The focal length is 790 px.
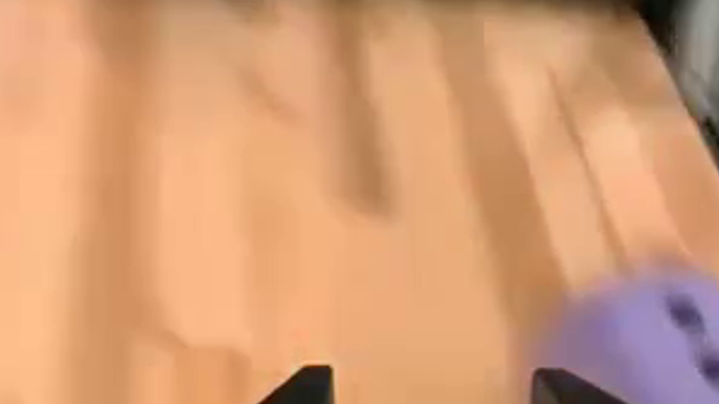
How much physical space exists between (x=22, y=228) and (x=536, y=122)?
0.316 metres

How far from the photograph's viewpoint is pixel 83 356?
346 millimetres

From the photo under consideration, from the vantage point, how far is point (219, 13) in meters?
0.516

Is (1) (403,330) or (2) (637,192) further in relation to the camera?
(2) (637,192)

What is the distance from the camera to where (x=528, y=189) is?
474 mm

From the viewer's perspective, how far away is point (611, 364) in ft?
1.039

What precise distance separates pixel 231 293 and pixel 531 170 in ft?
0.679

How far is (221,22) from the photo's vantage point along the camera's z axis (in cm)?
51.1

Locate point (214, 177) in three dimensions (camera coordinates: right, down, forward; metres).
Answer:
(-0.078, -0.012, 0.429)

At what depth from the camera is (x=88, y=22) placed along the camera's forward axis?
19.06 inches

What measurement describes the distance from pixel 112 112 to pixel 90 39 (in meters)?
0.061

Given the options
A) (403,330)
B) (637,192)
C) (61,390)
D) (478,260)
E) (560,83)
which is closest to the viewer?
(61,390)

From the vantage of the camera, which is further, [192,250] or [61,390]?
[192,250]

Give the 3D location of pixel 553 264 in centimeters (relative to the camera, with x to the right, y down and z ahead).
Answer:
(10.9, 3.6, 44.0)

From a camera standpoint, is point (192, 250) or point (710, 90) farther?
point (710, 90)

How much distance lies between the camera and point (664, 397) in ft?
0.988

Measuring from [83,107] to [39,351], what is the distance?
6.02 inches

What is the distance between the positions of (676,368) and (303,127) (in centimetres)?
25.1

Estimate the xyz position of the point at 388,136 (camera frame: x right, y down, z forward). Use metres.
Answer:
(0.018, -0.038, 0.477)

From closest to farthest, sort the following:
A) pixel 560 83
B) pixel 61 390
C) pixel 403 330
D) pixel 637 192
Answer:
1. pixel 61 390
2. pixel 403 330
3. pixel 637 192
4. pixel 560 83

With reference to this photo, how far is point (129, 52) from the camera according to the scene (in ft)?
1.564

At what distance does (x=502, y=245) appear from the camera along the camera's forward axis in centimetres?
44.2

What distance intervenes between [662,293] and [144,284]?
24.1 cm
